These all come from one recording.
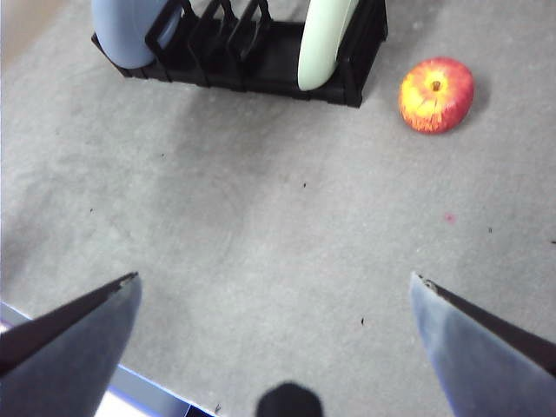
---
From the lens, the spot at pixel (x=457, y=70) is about 38 centimeters away.
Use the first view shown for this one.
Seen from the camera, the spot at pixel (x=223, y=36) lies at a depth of 58 centimeters.
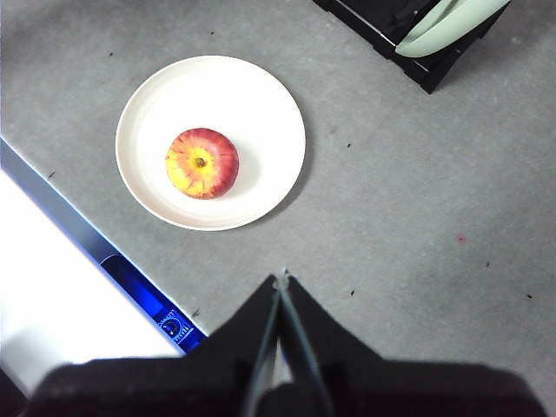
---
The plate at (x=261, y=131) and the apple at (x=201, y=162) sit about 10 centimeters from each other.
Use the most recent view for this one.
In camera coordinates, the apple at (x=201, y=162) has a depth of 37 centimeters.
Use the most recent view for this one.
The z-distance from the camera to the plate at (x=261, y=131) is 44 centimeters.
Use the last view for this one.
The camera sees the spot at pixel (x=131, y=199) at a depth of 42 centimeters.
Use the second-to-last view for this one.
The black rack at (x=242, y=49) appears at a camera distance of 53 centimeters.
